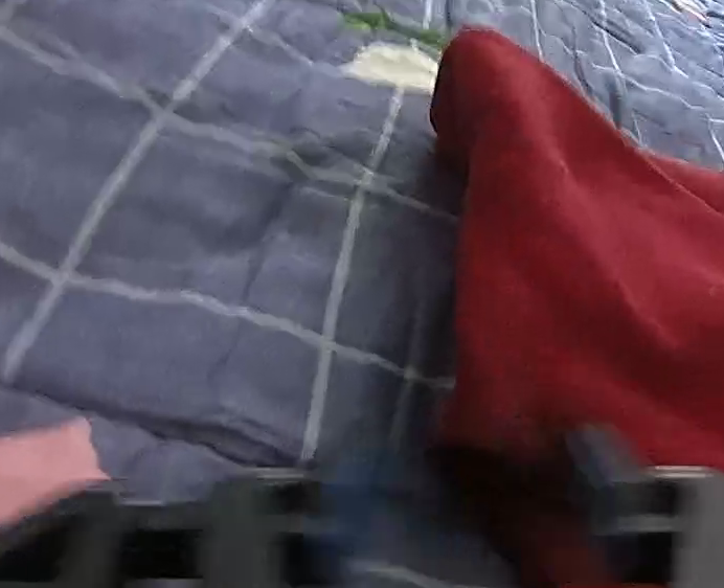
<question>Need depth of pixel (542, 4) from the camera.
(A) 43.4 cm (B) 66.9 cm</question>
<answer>A</answer>
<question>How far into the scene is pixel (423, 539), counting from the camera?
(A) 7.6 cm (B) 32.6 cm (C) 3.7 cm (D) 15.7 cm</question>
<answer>D</answer>
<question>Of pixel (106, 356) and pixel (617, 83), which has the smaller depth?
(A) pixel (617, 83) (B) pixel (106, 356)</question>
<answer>B</answer>
